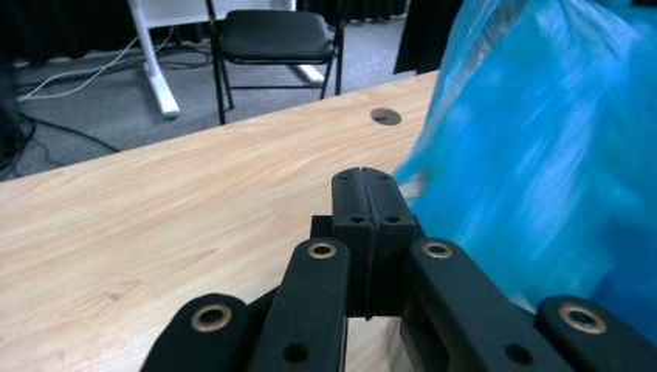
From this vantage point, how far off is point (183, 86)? approx. 168.6 centimeters
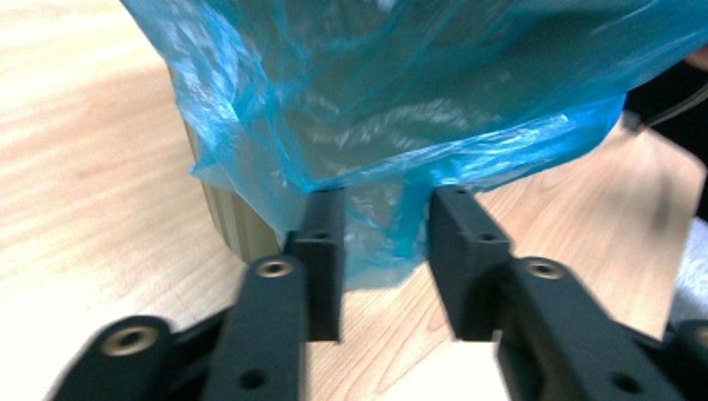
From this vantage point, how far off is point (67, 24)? approx. 32.7 centimeters
